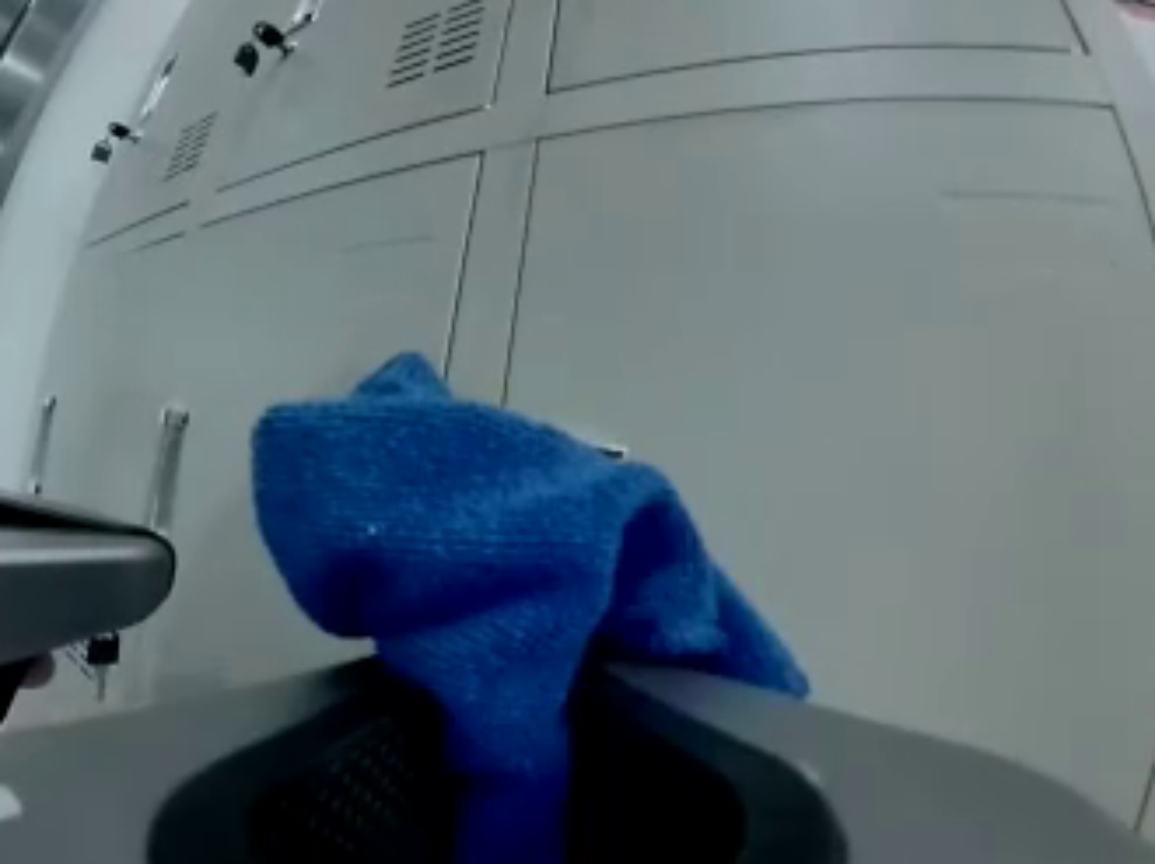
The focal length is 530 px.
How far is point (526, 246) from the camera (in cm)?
23.4
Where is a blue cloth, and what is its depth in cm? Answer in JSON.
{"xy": [477, 540], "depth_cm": 7.6}
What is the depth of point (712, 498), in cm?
17.4
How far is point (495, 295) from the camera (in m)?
0.23
